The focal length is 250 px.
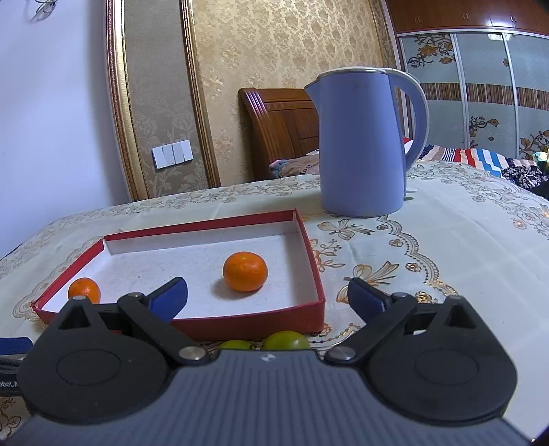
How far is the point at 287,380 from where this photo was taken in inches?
1.88

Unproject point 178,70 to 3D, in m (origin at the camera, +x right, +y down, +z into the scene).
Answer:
(-0.388, -0.644, 0.939)

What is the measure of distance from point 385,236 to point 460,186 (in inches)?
11.73

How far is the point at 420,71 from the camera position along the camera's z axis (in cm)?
257.1

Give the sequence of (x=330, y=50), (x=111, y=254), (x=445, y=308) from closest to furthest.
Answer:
(x=445, y=308) < (x=111, y=254) < (x=330, y=50)

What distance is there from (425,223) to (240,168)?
1071 mm

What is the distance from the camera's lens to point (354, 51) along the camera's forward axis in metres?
1.840

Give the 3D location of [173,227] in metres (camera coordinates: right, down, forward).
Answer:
(-0.138, 0.016, 0.359)

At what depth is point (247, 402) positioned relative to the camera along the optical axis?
0.041 m

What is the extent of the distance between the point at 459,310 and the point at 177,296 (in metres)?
0.124

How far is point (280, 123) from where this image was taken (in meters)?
1.296

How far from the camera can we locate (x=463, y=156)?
1481 millimetres

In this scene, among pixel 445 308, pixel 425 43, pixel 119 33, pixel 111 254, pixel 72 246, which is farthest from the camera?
pixel 425 43

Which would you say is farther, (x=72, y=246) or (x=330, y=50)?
(x=330, y=50)

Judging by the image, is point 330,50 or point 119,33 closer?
point 119,33

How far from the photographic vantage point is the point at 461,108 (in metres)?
2.325

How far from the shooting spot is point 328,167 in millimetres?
399

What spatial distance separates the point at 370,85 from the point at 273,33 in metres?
1.334

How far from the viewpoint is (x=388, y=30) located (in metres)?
2.155

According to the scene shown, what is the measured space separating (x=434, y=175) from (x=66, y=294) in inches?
29.48

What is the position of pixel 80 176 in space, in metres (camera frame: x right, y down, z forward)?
(-0.768, -0.165, 0.832)

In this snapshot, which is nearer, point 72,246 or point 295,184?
point 72,246

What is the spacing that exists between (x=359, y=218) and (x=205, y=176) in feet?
2.900
